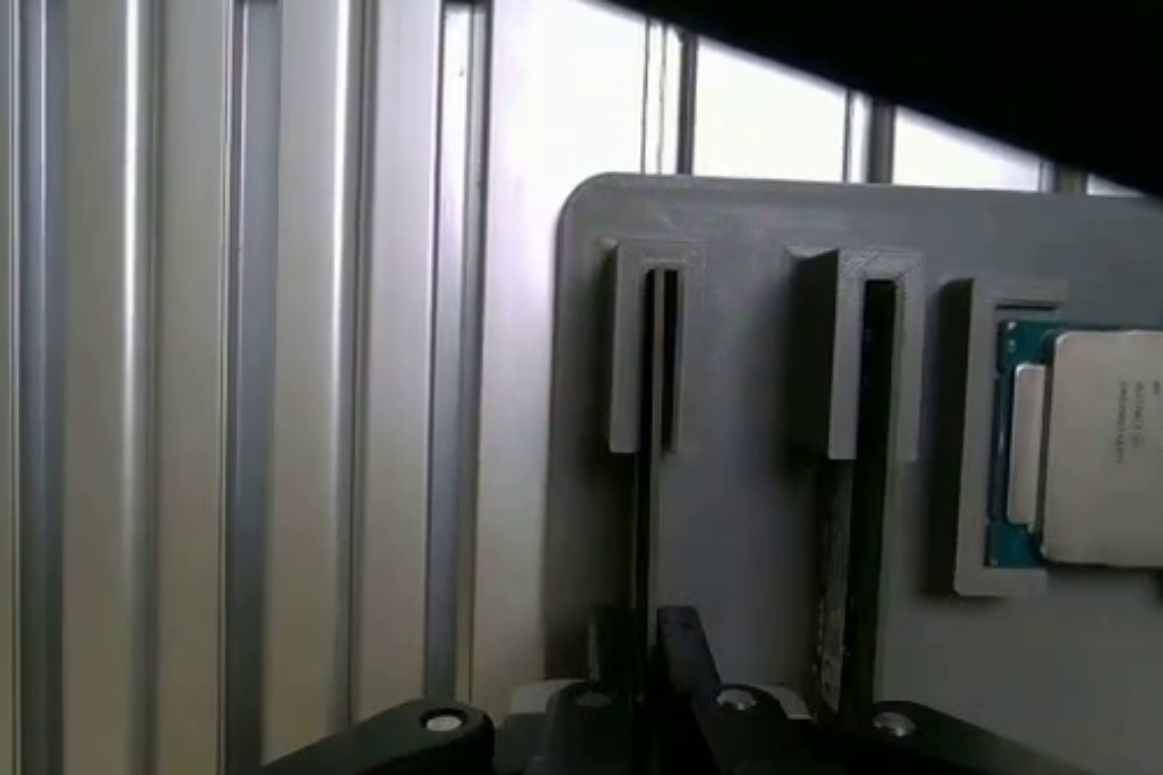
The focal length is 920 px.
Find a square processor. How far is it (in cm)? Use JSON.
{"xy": [1136, 444], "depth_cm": 16.0}
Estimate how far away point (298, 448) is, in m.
0.178
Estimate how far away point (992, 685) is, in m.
0.177
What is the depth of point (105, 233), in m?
0.175
